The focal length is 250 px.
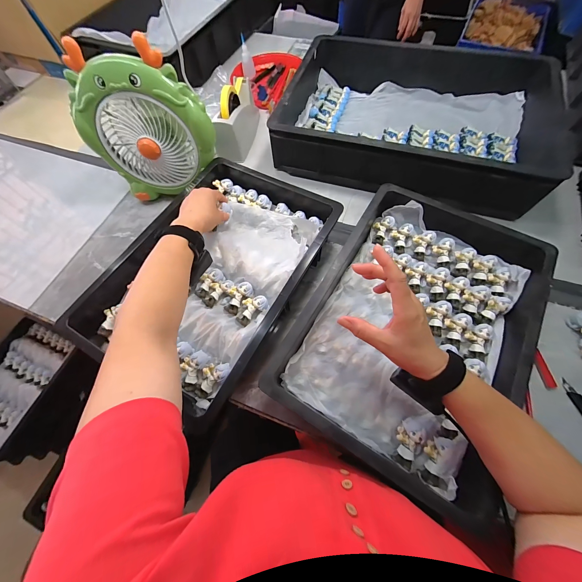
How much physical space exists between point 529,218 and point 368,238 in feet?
1.169

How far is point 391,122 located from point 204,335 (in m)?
0.708

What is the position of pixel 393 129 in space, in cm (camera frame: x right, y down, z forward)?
(26.2, -41.5, 63.2)

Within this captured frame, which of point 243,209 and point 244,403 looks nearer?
point 244,403

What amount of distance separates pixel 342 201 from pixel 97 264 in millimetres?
591

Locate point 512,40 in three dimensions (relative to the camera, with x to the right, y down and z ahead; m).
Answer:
(1.119, -1.265, 1.246)

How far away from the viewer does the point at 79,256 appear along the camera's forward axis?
22.36 inches

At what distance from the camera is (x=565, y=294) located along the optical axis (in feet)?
1.429

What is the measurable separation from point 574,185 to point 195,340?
0.819m

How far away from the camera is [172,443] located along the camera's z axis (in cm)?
20.7

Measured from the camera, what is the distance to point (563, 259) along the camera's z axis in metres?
0.482

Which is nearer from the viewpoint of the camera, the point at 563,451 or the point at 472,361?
the point at 563,451

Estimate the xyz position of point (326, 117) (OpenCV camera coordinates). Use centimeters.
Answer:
(9.6, -47.3, 67.0)

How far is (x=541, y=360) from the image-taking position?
1.310 ft

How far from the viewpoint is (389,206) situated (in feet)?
1.615

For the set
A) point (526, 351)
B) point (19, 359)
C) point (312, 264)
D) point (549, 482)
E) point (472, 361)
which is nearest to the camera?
point (549, 482)

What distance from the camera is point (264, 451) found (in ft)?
1.716

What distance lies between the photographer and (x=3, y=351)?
1076mm

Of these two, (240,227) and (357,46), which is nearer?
(240,227)

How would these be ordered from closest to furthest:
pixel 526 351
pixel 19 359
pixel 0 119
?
1. pixel 526 351
2. pixel 0 119
3. pixel 19 359

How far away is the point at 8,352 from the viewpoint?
42.55 inches

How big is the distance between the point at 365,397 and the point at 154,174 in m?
0.634

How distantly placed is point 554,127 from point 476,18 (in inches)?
59.43
